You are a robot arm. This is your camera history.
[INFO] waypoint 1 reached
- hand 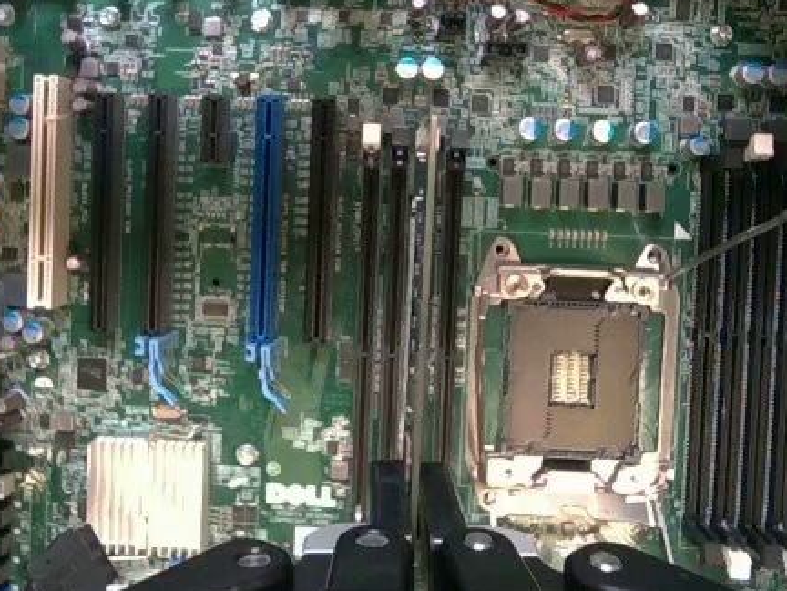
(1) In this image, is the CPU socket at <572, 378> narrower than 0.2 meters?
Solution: yes
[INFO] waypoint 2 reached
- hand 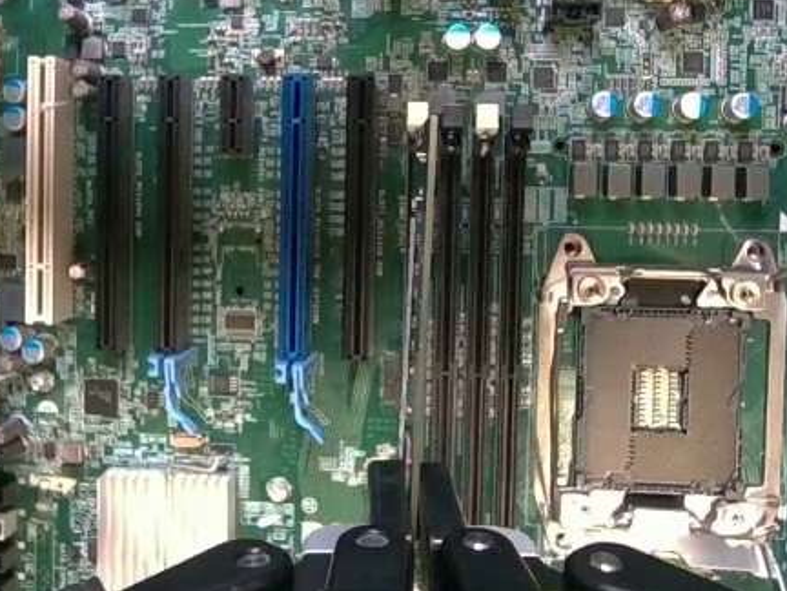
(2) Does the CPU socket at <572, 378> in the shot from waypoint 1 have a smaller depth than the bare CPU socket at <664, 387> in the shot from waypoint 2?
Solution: no
